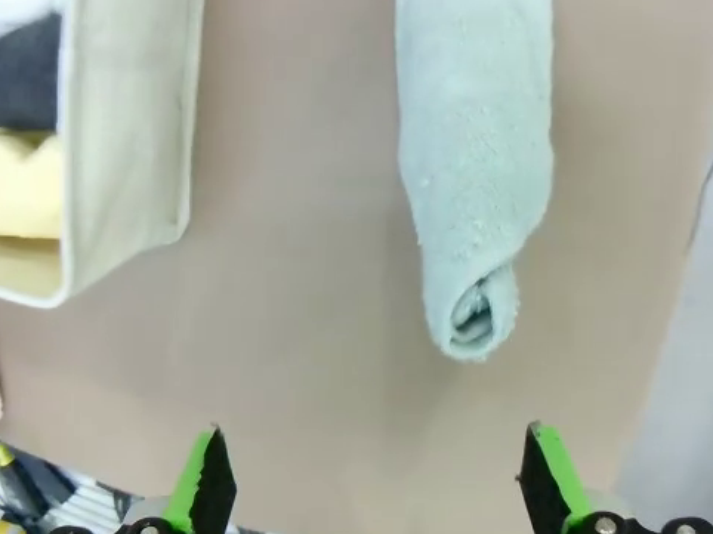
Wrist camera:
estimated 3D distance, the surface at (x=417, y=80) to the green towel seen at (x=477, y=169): 7.1cm
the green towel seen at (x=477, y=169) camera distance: 17.3cm
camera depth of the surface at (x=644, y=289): 34.1cm
